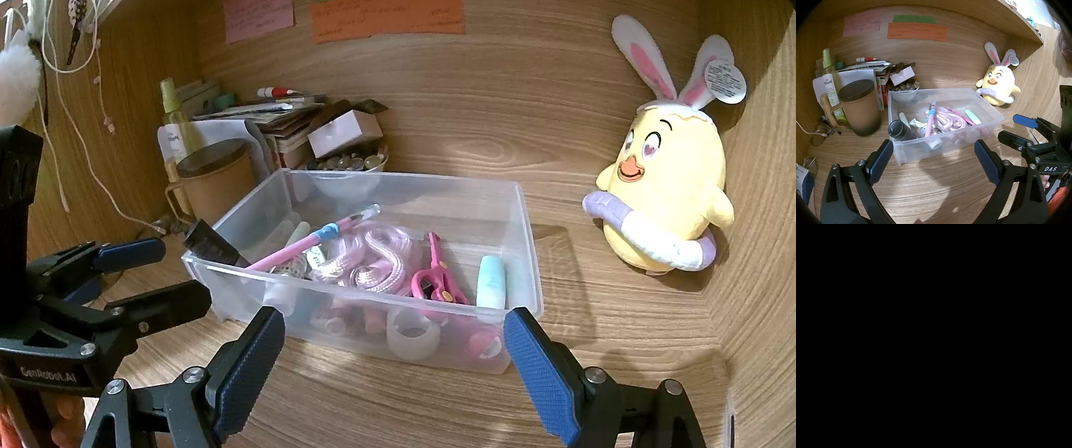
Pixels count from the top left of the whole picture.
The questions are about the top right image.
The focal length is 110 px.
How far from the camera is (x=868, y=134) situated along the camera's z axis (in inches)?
8.66

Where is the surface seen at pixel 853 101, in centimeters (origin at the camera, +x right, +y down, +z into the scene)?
(-15.1, -1.9, 15.7)

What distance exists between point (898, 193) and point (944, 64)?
42.4cm

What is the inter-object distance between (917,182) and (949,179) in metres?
0.061

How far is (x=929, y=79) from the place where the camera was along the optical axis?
406mm

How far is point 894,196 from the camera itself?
0.417ft

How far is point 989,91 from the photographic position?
0.360 metres

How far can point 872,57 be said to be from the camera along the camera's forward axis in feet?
0.950

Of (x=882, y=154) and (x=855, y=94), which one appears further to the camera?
(x=855, y=94)

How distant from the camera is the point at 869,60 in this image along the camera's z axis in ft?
0.911

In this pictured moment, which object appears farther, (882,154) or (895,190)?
(895,190)

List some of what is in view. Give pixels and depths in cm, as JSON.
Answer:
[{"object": "brown lidded mug", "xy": [859, 107], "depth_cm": 17.2}, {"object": "pink pen", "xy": [929, 118], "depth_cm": 21.2}, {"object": "dark tube", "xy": [901, 130], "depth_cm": 13.0}, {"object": "storage bin", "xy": [944, 120], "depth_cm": 23.2}, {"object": "yellow plush chick", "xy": [997, 86], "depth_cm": 34.9}, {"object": "wooden counter", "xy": [930, 186], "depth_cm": 15.6}]

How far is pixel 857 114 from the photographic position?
17.7cm

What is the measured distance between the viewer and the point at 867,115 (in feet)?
0.640

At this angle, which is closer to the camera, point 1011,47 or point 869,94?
point 869,94

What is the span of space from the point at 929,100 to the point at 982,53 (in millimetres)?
332

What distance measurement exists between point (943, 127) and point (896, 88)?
0.190 m

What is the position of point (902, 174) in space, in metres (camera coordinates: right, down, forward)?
(-0.059, 0.118, 0.166)
